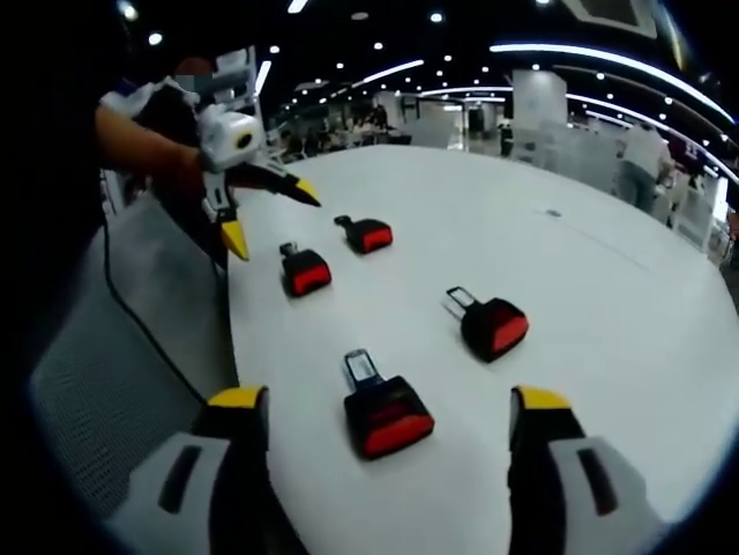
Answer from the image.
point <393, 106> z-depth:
191.7 inches.
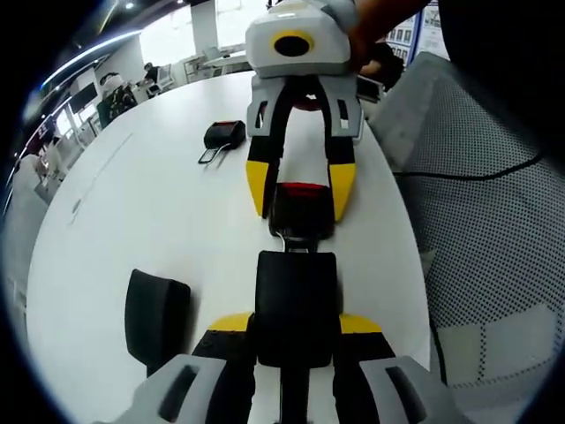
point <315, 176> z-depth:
7.8 inches.
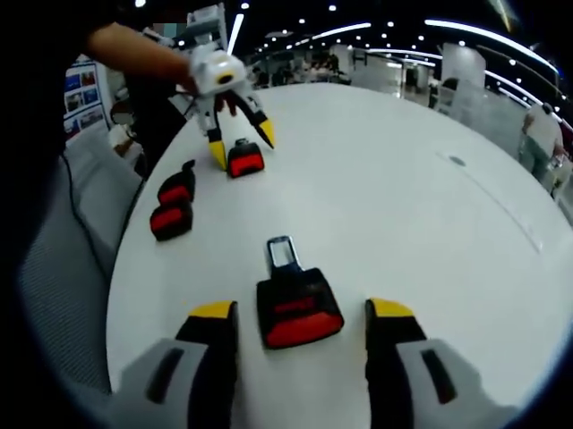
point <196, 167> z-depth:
12.2 inches.
